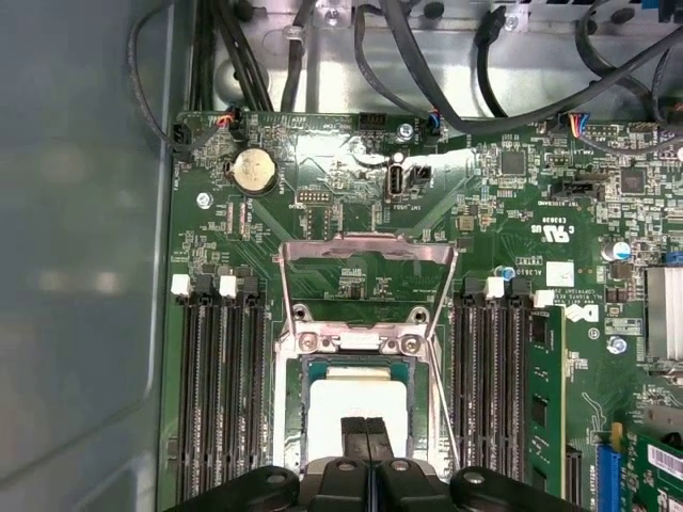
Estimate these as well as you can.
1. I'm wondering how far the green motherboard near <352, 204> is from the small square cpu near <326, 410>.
9.4 cm
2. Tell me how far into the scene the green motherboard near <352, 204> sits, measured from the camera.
20.0 cm
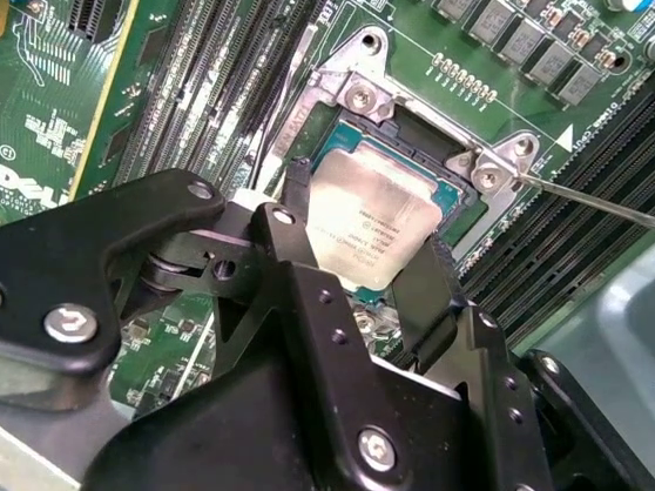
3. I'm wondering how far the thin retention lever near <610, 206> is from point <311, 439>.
9.1 cm
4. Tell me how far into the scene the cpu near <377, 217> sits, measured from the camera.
14.6 cm
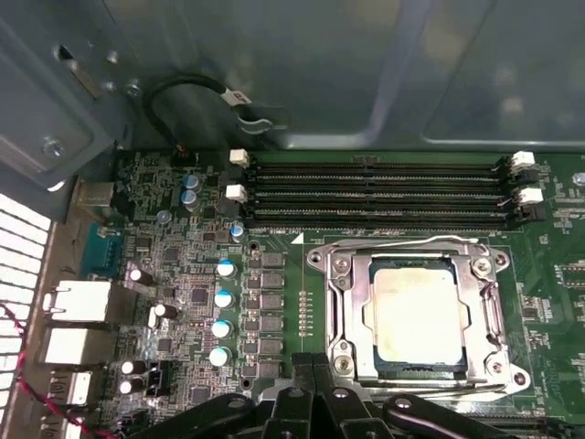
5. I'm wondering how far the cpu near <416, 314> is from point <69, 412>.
15.8 cm
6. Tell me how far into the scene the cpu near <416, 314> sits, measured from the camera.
16.9 cm
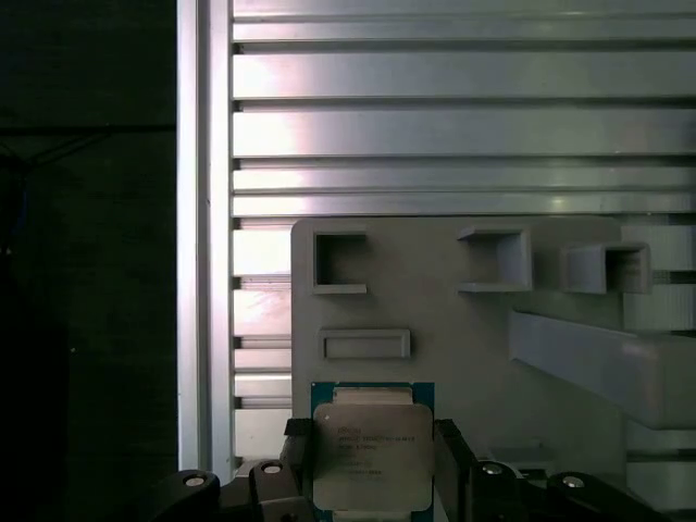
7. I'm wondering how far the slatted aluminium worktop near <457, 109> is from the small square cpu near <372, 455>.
23.3 cm
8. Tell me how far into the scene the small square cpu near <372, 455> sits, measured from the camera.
14.7 cm
